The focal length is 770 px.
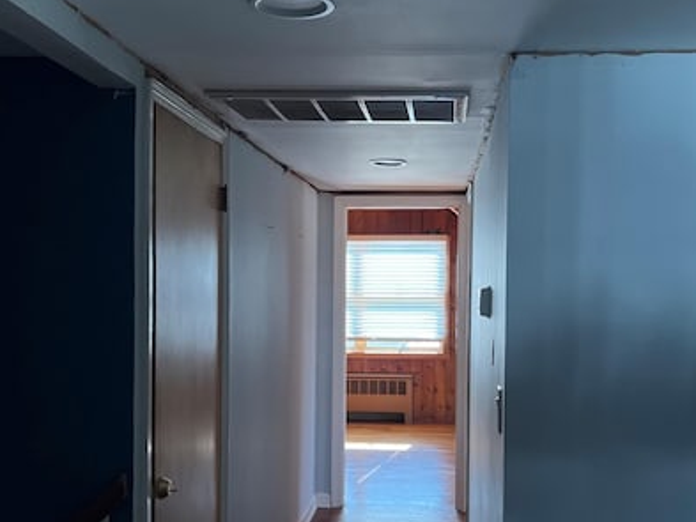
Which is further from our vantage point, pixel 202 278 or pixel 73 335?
pixel 202 278

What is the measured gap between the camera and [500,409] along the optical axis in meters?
2.09

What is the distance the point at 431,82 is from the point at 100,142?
92cm

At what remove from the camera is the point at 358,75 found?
2.13 meters

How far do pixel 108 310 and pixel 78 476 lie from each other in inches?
18.3

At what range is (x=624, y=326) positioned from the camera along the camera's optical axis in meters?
1.78

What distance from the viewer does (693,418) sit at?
176 centimetres

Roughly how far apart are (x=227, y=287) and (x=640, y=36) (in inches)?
67.8

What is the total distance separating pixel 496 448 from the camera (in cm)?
223

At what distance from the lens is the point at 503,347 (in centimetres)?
190

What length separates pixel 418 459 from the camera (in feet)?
20.8

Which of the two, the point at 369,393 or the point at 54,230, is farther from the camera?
the point at 369,393

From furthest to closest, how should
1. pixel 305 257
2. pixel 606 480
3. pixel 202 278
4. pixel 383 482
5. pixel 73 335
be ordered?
1. pixel 383 482
2. pixel 305 257
3. pixel 202 278
4. pixel 73 335
5. pixel 606 480

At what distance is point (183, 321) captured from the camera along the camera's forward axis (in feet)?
7.96

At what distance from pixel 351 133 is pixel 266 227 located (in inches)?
30.8

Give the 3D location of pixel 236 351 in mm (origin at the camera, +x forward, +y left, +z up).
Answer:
(3026, 439, -358)

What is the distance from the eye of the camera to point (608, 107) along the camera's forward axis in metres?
1.82

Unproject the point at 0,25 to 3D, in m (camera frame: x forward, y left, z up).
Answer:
(1.59, 0.69, 0.47)

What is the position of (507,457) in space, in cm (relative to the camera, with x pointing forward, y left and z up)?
(184, -39, -48)

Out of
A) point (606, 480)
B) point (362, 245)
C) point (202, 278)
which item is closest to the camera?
point (606, 480)

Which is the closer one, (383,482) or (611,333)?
(611,333)

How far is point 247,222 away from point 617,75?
1737mm

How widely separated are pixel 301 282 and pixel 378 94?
233cm
